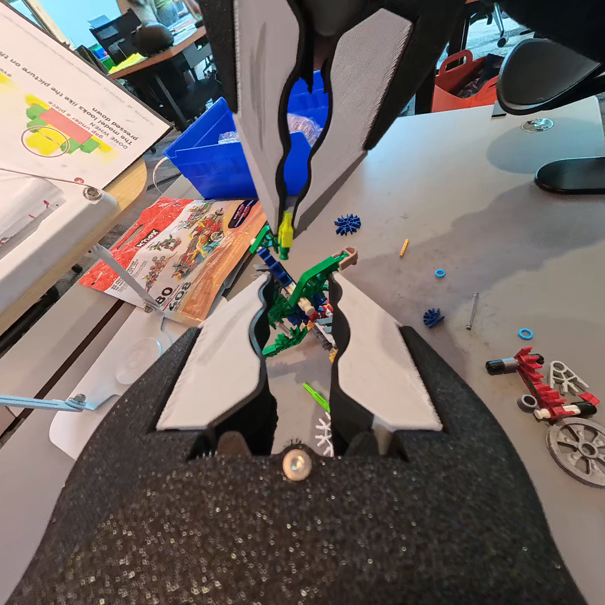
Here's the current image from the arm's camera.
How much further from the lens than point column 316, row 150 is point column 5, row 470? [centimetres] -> 18.0 centimeters
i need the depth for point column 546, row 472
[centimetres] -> 16.9 centimeters
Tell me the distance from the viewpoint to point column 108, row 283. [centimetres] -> 44.7 centimeters
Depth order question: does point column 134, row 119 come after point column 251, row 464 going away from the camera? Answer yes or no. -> yes
